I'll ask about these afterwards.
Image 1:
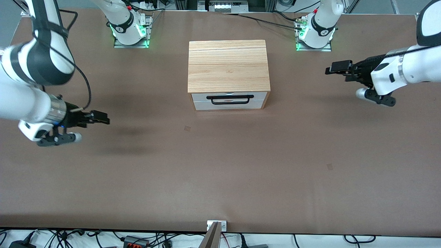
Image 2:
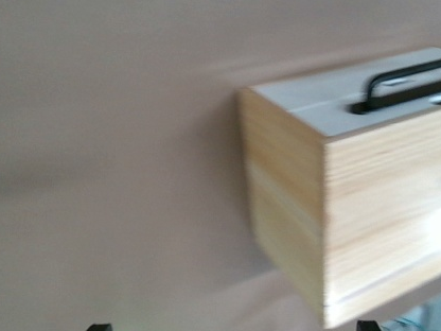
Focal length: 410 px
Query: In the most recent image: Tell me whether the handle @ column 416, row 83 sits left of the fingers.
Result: No.
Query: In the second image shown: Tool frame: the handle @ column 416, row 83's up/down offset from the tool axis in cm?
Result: 14.2 cm up.
